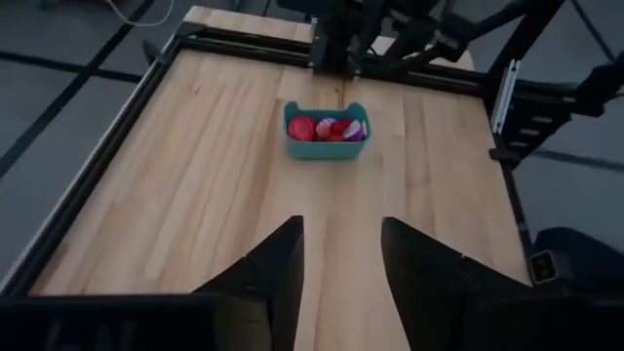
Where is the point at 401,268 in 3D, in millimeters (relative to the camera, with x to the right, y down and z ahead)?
(24, 25, 88)

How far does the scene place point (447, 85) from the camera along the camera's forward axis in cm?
74.3

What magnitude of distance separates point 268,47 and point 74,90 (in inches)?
64.89

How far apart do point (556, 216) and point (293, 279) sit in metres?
1.910

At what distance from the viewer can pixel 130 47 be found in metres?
2.057

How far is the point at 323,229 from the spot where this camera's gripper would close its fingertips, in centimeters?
40.9

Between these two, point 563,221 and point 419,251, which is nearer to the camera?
point 419,251

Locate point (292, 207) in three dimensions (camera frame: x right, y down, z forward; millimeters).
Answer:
(-37, 49, 532)

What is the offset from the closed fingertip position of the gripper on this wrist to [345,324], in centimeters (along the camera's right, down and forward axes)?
(3.4, 18.3, 32.6)

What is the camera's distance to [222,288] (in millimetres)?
60

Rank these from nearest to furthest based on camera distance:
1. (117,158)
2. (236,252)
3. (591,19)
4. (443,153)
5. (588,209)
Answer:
(236,252)
(117,158)
(443,153)
(588,209)
(591,19)

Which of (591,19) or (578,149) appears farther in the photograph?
(591,19)

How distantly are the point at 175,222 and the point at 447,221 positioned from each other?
1.484 ft

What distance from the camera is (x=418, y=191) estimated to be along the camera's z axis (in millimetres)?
577

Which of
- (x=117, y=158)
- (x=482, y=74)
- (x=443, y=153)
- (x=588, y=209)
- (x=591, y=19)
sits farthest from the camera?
(x=591, y=19)

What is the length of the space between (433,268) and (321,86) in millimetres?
684

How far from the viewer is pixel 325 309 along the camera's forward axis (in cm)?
44.4

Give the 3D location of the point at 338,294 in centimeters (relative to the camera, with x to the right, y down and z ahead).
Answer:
(3.6, 16.9, 45.7)

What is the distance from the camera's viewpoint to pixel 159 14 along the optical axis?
7.576 ft

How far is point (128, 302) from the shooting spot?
0.035 metres

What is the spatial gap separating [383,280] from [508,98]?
49.2 cm

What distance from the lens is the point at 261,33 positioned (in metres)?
0.796

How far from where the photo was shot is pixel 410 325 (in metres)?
0.083

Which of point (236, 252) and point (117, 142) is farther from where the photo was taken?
point (117, 142)

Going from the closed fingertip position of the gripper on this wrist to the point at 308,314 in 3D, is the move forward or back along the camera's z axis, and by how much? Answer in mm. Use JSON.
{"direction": "forward", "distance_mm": 329}

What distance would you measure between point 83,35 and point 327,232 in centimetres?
244.0

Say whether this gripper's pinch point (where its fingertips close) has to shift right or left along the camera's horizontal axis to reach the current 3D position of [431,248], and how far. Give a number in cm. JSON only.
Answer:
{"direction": "right", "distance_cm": 2.0}
